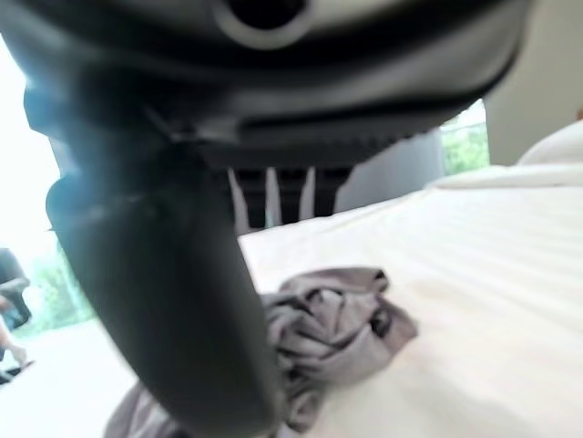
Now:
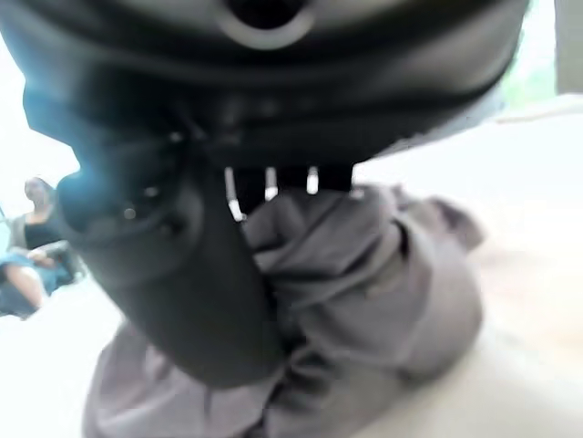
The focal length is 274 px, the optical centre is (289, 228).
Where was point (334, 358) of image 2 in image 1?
out of view
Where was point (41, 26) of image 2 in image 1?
on the gripper
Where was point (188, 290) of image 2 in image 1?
on the gripper
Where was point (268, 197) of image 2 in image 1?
hidden
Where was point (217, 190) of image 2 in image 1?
on the gripper
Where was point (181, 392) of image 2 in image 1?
out of view
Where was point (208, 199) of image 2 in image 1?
on the gripper
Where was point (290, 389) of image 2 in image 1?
out of view
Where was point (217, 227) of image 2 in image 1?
on the gripper
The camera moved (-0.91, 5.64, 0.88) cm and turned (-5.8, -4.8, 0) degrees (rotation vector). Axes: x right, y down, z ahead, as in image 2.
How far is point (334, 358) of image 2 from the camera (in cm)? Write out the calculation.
In image 1: out of view, so can't triangulate
Depth by eye: about 9.0 cm
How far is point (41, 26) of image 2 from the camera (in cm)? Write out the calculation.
In image 1: it moves with the camera, so can't triangulate
Depth by eye: about 4.5 cm
